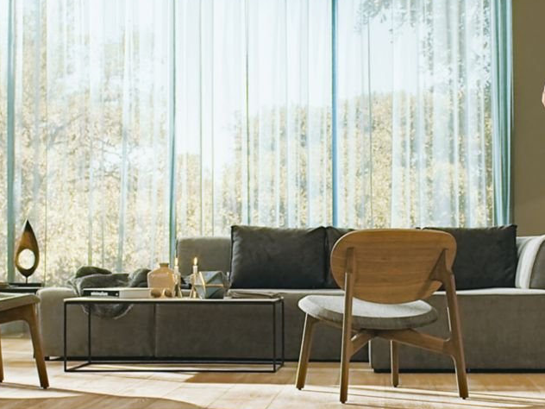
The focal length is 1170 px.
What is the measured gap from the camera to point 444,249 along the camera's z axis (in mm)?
4647

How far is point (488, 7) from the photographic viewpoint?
7.82 meters

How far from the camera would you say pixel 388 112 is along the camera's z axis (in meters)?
7.83

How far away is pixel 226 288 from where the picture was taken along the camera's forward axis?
20.0ft

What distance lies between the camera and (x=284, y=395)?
4.79 meters

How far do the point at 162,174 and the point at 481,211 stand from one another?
2.15 metres

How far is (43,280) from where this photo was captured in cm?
797

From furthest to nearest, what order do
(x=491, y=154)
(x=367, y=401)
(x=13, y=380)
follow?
(x=491, y=154), (x=13, y=380), (x=367, y=401)

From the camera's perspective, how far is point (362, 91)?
309 inches

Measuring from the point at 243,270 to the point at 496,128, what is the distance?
225cm

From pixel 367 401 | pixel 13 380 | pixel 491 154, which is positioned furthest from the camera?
pixel 491 154

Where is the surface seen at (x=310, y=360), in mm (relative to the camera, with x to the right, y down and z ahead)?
(201, 822, 6199)

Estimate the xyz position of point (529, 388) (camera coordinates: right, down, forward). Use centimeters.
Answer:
(111, 79, 499)

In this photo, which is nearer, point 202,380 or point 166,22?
point 202,380

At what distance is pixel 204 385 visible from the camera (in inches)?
206

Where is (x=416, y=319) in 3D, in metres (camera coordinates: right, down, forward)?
(0.59, 0.47, 4.77)

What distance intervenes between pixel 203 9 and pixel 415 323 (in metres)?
3.83

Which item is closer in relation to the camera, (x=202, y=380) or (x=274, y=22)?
(x=202, y=380)

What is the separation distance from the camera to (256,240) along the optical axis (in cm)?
652

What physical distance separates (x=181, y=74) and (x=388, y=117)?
4.67 feet

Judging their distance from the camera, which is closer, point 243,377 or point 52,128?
point 243,377

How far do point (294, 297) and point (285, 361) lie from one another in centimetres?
39

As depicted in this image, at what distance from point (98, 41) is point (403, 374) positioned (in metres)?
3.52
